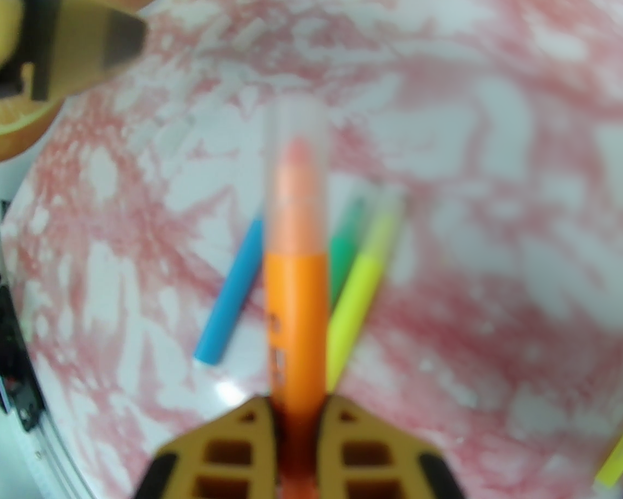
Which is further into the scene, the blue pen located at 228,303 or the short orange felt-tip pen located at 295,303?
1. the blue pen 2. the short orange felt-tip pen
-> 1
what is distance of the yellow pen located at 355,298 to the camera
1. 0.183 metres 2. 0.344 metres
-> 1
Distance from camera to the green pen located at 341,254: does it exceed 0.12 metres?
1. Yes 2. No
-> 1
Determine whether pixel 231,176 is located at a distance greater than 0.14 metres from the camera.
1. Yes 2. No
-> 1
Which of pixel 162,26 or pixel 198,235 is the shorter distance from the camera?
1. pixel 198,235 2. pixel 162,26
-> 1
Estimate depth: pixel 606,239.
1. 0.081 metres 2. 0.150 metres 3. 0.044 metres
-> 2
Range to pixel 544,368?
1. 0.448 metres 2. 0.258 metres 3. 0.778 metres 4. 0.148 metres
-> 4
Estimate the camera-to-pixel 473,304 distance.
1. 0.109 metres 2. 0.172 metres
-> 2
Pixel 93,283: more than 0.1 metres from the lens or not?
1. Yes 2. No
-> 1
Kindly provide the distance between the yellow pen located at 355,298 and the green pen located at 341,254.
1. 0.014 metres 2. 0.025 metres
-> 2
